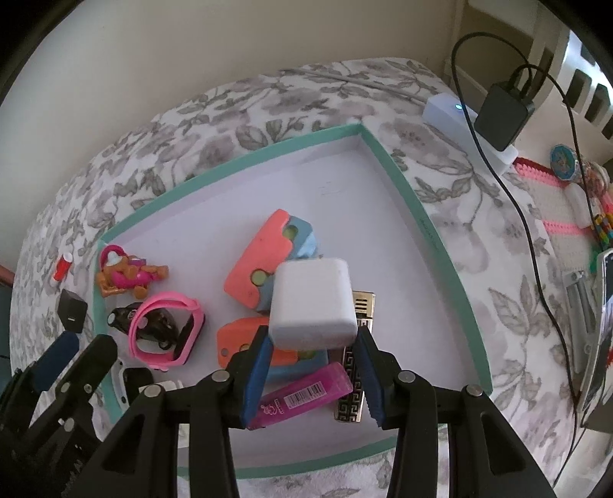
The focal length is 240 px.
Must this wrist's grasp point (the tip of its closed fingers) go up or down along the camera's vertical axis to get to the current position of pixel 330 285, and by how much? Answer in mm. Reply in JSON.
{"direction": "up", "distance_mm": 29}

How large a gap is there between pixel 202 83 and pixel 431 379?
0.52 meters

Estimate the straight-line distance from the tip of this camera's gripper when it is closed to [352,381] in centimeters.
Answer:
3.6

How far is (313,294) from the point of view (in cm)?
11.1

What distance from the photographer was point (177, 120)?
0.874 ft

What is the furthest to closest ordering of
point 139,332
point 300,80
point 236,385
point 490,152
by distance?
point 300,80, point 490,152, point 139,332, point 236,385

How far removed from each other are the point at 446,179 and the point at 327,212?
0.12 m

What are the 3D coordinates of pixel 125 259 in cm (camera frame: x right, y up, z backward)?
(-16.6, 0.9, -16.3)

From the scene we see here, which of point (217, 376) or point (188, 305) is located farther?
point (188, 305)

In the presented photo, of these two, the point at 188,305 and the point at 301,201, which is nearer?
the point at 188,305

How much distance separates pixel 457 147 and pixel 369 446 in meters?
0.28

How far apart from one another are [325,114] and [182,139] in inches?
7.42

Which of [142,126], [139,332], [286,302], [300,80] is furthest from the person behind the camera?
[142,126]

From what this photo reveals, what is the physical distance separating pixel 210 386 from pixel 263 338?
3.7cm

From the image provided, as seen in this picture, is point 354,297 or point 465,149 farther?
point 465,149

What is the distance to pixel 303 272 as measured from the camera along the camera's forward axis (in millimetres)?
119

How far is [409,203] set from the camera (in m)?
0.15

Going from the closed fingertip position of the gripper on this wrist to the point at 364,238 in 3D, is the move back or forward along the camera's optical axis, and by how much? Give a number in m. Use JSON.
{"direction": "forward", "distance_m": 0.039}

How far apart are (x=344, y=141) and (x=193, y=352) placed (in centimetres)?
21.4

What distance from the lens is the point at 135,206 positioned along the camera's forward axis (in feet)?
0.70

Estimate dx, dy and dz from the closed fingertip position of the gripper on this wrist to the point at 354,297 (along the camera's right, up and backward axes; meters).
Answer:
(0.024, 0.020, -0.006)

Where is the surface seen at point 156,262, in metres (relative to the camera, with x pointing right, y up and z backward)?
(-0.142, 0.007, -0.185)

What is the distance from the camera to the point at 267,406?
122mm

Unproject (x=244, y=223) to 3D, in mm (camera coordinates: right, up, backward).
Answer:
(-54, 37, -183)

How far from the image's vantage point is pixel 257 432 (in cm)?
13.3

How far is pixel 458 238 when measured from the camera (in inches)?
6.40

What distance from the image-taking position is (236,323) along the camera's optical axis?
13.9 centimetres
